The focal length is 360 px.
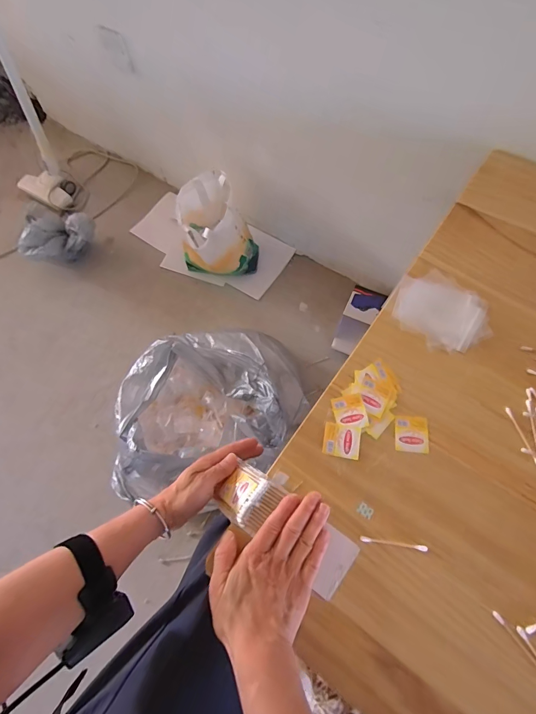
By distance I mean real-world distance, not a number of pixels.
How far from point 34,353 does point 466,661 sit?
1702mm

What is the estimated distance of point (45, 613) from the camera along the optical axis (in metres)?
0.311

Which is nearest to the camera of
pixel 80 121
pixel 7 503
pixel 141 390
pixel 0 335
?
pixel 141 390

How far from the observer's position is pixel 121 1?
1612 millimetres

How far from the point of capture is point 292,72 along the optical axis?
1.218 metres

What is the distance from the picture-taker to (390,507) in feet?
1.390

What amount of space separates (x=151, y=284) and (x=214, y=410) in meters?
0.769

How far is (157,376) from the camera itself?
3.338 ft

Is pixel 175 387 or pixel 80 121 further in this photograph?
pixel 80 121

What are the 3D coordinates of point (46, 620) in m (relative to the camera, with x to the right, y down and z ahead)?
(-0.191, 0.227, 0.312)

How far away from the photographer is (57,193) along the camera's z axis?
205.3 centimetres

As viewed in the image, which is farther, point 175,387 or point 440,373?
point 175,387

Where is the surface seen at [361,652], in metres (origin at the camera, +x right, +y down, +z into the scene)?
(0.095, 0.301, 0.369)

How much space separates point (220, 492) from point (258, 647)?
0.538 ft

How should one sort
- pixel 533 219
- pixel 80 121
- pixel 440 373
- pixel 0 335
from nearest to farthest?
pixel 440 373 < pixel 533 219 < pixel 0 335 < pixel 80 121

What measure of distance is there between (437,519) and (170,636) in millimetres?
327

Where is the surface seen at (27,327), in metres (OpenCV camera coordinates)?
(-1.047, -0.127, 1.577)

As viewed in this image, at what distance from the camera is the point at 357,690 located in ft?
1.174

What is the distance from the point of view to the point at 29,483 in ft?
3.923

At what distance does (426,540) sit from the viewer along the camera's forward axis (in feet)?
1.341

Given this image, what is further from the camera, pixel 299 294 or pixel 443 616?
pixel 299 294

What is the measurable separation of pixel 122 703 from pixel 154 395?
716 mm

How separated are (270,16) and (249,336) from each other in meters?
1.745
